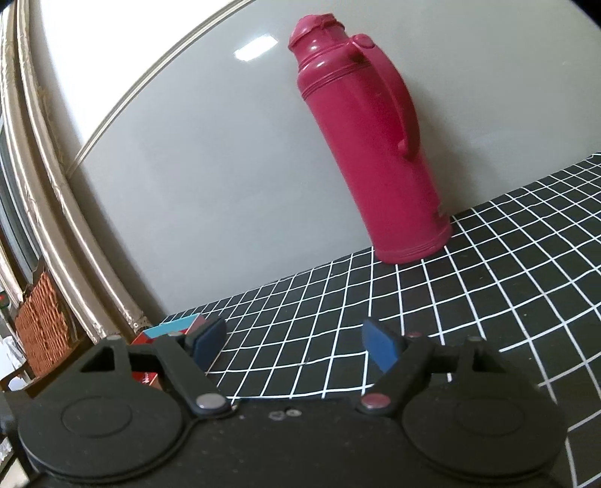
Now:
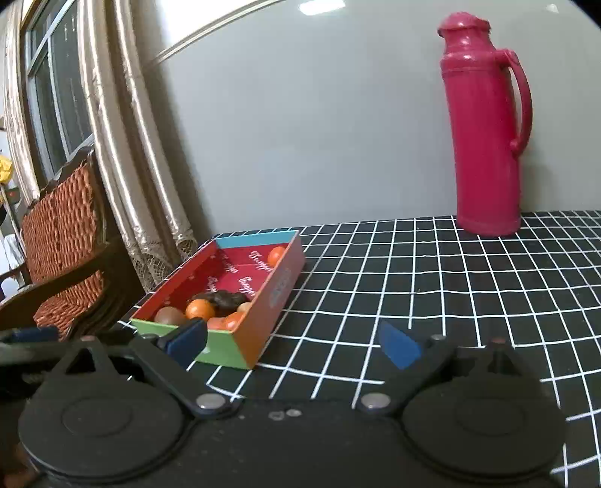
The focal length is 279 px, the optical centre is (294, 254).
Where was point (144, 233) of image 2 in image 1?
[103, 328]
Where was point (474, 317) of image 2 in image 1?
[363, 388]
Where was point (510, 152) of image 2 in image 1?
[402, 156]
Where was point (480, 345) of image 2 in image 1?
hidden
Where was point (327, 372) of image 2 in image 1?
hidden
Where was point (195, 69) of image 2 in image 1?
[105, 165]
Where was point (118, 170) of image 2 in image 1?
[66, 275]
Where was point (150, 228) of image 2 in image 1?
[107, 322]
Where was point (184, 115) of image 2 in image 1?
[110, 210]
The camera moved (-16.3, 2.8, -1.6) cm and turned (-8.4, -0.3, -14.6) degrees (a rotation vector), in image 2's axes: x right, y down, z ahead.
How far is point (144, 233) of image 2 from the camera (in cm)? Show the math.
Match in image 1: (103, 328)
Lens distortion: too large to triangulate
Depth: about 66.9 cm
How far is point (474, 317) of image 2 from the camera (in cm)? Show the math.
Match in image 1: (363, 388)
Lens distortion: too large to triangulate
Depth: about 25.5 cm
